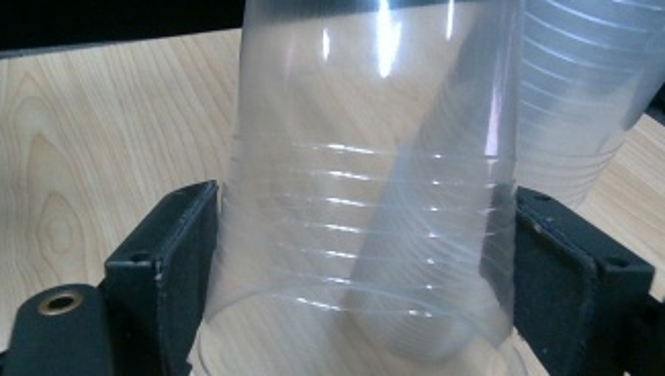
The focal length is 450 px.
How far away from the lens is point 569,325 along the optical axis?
7.8 cm

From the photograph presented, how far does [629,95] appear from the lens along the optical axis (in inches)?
4.71

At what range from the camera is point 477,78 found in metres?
0.10

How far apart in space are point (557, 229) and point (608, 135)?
6.2 cm

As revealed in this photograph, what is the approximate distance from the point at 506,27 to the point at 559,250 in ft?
0.15

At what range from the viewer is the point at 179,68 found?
1.151ft

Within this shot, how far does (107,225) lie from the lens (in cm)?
24.0

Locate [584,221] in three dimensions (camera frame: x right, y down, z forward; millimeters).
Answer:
(48, 7, 88)

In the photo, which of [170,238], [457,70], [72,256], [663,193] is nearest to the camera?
[170,238]

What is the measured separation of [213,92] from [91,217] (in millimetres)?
137

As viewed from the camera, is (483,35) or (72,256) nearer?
(483,35)

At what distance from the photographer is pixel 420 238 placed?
94 mm

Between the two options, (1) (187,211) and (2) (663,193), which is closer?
(1) (187,211)

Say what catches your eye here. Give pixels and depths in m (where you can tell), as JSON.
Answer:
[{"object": "single clear plastic cup", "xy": [367, 203]}, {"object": "worktop", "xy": [29, 154], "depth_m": 0.266}]

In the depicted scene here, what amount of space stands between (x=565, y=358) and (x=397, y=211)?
0.04 metres

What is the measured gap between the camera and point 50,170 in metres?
0.26

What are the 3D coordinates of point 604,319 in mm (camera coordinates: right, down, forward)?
(44, 21, 74)

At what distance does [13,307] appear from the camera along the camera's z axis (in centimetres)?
20.1
